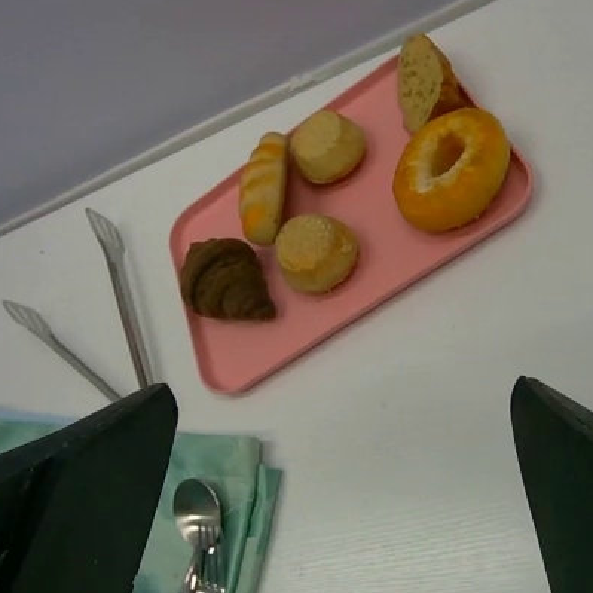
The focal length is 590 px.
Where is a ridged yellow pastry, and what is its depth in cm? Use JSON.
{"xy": [318, 248], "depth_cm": 44.0}
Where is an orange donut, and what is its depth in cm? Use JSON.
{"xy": [454, 164], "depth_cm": 41.8}
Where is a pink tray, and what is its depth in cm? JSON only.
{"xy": [238, 354], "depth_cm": 48.4}
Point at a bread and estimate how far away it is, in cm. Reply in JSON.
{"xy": [430, 92], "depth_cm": 45.5}
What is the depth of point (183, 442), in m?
0.460
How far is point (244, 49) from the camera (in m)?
0.590
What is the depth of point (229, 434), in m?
0.456
